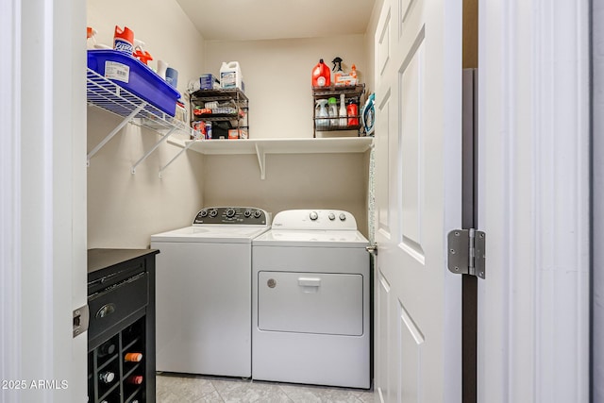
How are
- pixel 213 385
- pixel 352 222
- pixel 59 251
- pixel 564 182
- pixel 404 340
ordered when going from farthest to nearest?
pixel 352 222 > pixel 213 385 > pixel 404 340 > pixel 59 251 > pixel 564 182

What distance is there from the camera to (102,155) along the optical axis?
58.1 inches

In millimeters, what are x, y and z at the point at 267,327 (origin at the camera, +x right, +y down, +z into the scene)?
(-216, 787, 1798)

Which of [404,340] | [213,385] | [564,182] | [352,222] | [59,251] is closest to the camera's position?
[564,182]

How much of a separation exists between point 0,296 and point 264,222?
189 cm

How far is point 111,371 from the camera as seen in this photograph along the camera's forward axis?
3.69ft

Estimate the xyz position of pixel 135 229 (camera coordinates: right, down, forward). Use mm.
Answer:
(-998, 170, 1719)

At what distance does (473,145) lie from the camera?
0.63 metres

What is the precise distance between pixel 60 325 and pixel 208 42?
2.81 m

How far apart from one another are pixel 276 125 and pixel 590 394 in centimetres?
257

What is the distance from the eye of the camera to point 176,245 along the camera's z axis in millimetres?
1829

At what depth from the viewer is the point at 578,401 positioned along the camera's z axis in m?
0.41

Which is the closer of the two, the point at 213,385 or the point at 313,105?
the point at 213,385

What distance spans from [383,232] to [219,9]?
218 cm

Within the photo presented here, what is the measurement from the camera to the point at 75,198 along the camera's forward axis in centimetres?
60

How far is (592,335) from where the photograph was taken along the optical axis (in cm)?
42

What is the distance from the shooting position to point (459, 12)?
59cm

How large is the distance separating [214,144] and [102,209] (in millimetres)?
1115

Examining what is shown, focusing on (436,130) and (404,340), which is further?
(404,340)

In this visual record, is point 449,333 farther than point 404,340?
No

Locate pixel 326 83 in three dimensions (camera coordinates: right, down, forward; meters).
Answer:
(0.20, -0.98, 2.38)

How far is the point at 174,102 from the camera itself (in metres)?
1.54

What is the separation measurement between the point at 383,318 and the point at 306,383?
894 mm
